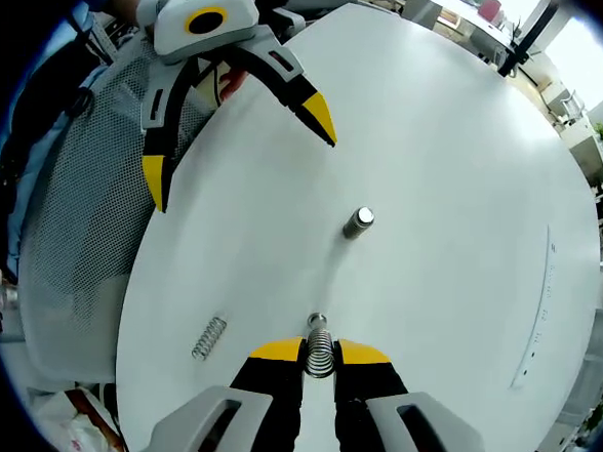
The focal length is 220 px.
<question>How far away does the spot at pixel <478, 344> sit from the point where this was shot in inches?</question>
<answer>around 6.8 inches</answer>
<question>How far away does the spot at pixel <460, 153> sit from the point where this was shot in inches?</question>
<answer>around 9.0 inches</answer>
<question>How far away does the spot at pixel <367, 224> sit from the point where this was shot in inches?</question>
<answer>around 6.1 inches</answer>
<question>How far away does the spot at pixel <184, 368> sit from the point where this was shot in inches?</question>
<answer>around 7.0 inches</answer>
